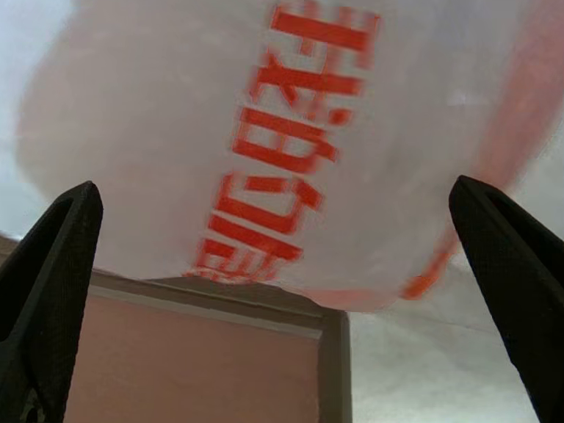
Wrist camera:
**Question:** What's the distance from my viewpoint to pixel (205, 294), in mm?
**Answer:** 412 mm.

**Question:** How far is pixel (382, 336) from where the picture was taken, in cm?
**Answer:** 52.1 cm.

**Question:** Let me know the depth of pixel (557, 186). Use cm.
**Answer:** 36.9 cm.

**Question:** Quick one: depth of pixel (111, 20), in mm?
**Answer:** 143 mm.

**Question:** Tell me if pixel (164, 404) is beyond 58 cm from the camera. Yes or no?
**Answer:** No.

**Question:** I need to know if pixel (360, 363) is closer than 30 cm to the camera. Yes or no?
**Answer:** No.

